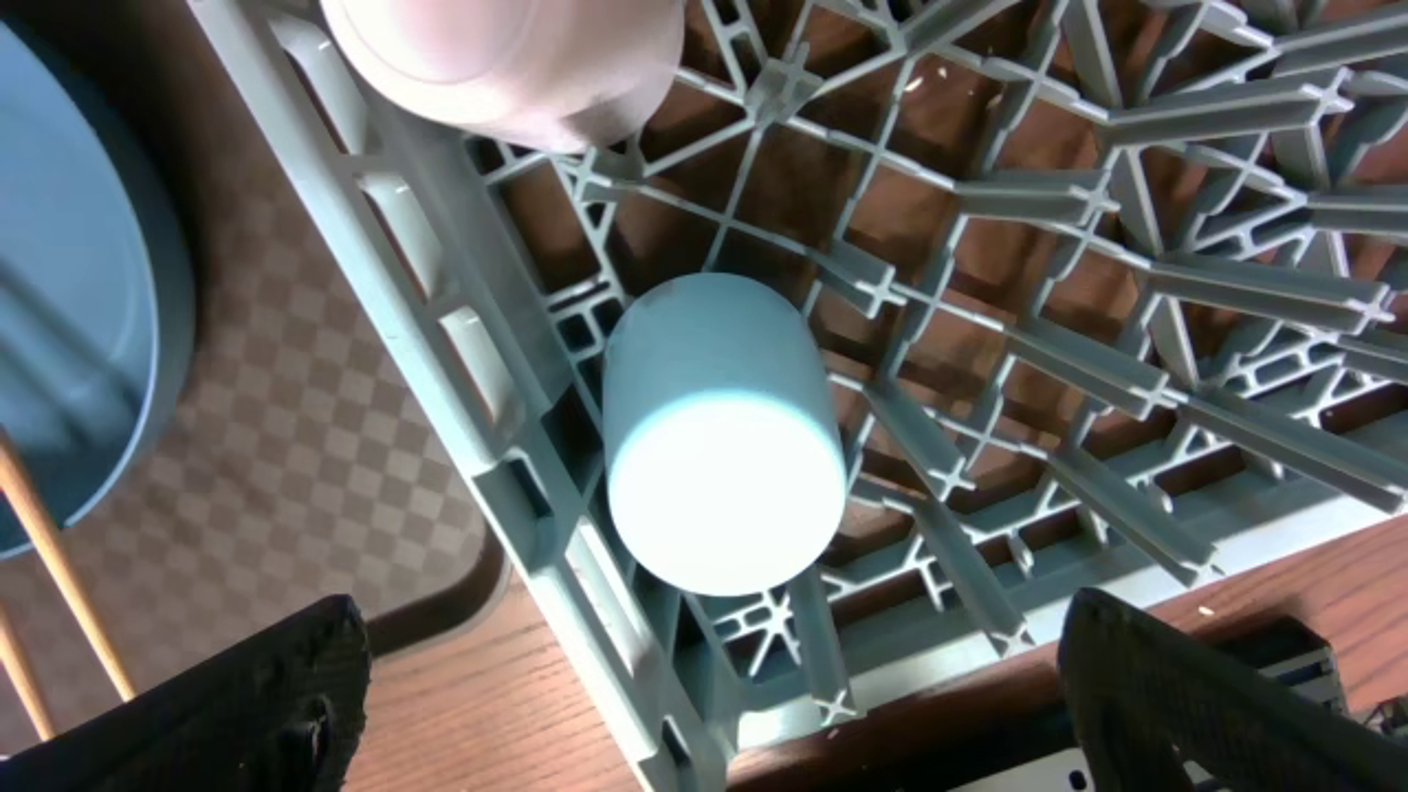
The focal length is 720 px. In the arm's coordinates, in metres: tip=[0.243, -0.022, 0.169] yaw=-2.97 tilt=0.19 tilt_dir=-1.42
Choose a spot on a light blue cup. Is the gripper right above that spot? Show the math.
Light blue cup: at (727, 469)
Spot straight below the gripper: (697, 466)
Error right in the image ≈ 0.007 m
Error up in the image ≈ -0.001 m
Image right, in the arm's axes = (cos(yaw), sin(yaw)) = (cos(-2.97), sin(-2.97)) = (-0.985, -0.171)
Image up, in the arm's axes = (-sin(yaw), cos(yaw)) = (0.171, -0.985)
Move = error right × image right + error up × image up = 0.007 × (-0.985, -0.171) + (-0.001) × (0.171, -0.985) = (-0.007, 0.000) m
Goal = tip + move = (0.243, -0.022) + (-0.007, 0.000) = (0.236, -0.022) m
Distance to move = √((-0.007)² + 0.000²) = 0.007 m
Lined up (within 0.02 m)? 0.007 < 0.02, so yes
